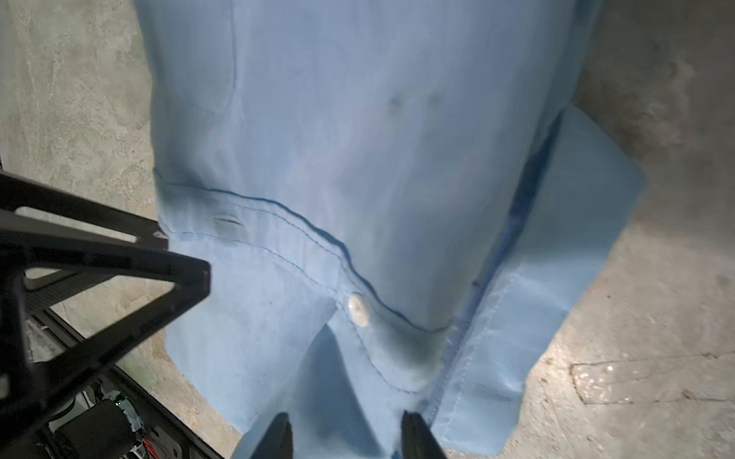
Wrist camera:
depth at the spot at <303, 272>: 14.8 centimeters
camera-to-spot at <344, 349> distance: 14.0 centimeters
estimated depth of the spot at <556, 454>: 16.7 centimeters
